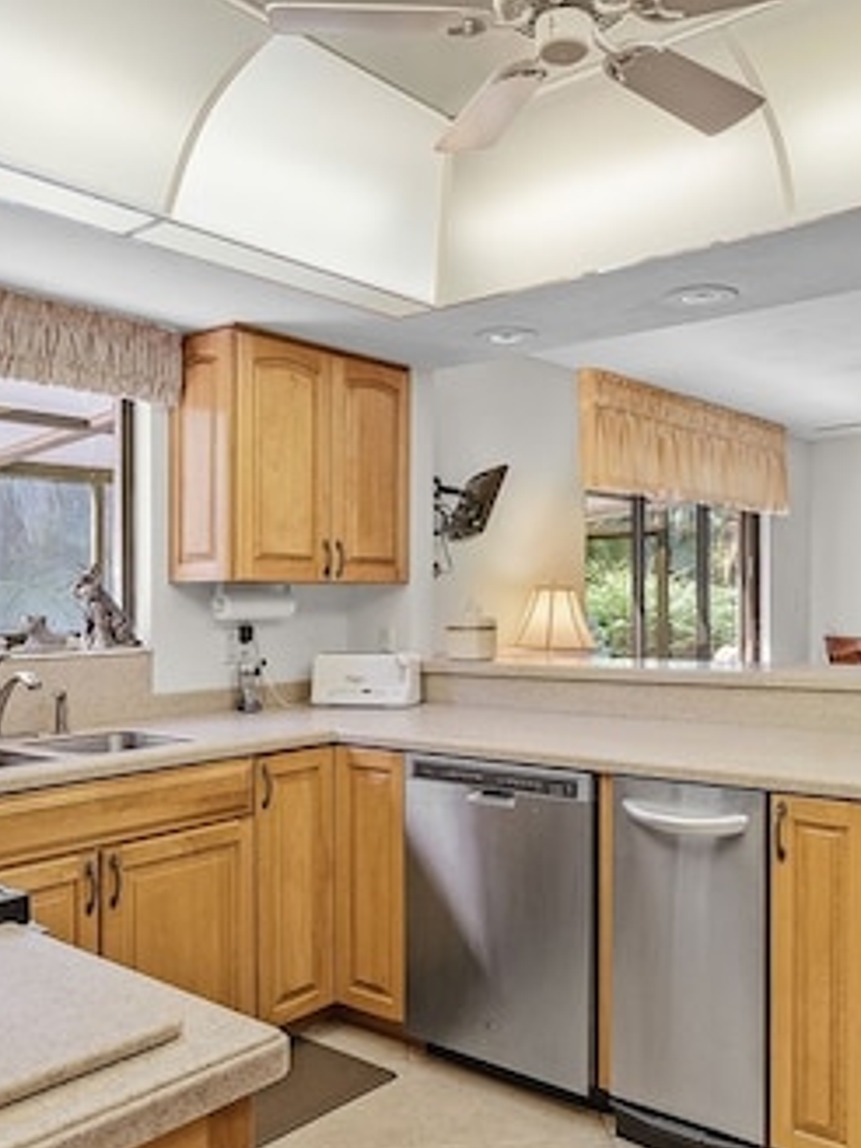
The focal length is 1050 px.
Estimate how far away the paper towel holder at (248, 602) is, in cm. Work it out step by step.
Endpoints: (210, 604), (298, 604)
True span ~ 30.9 cm
Span in pixels = 298 - 210 = 88 px
Depth = focal length * true span / span in pixels = 1050 * 30.9 / 88 = 368.7 cm
